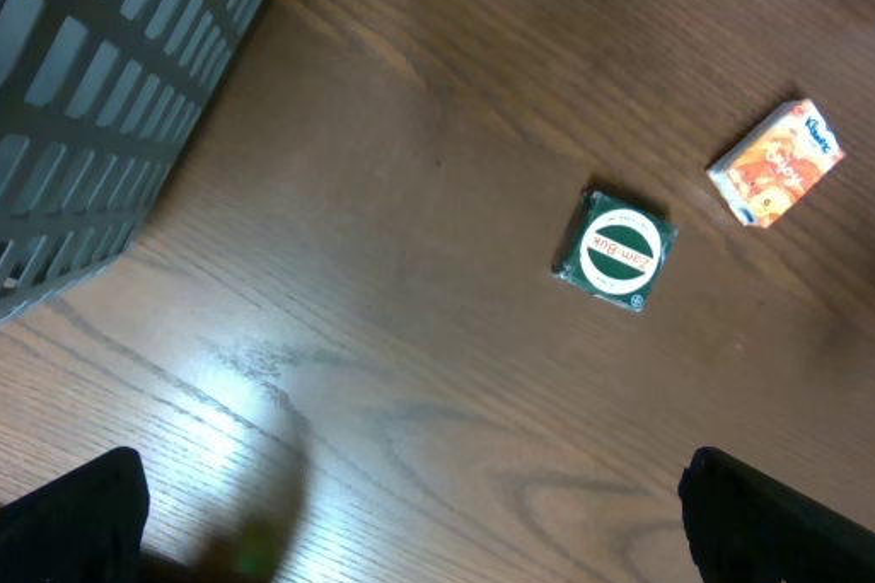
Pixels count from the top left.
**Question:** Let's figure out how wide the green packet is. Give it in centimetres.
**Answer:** 6.3 centimeters

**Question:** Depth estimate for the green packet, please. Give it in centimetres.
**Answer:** 36.3 centimeters

